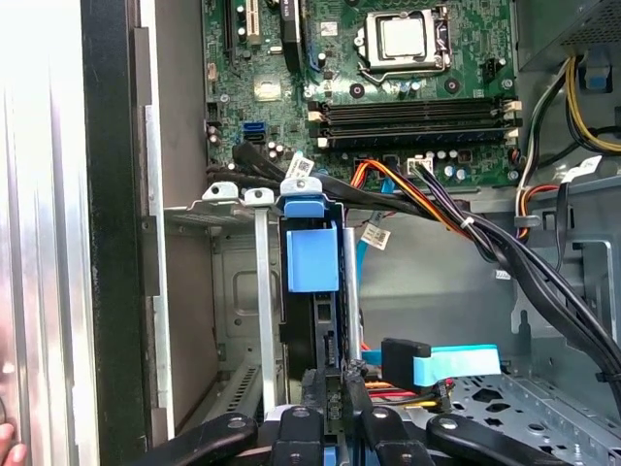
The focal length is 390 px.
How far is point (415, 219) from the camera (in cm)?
31.8
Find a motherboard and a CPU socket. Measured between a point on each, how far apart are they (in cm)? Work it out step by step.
Motherboard: pixel (402, 83), depth ≈ 30.1 cm
CPU socket: pixel (404, 43), depth ≈ 29.9 cm
Difference in the image plane ≈ 3.1 cm
Depth difference = 30.1 - 29.9 = 0.2 cm
Straight-line distance = √(difference in the image plane² + depth difference²) = √(3.1² + 0.2²) = 3.1 cm
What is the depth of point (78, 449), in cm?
31.9
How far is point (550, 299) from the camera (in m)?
0.197
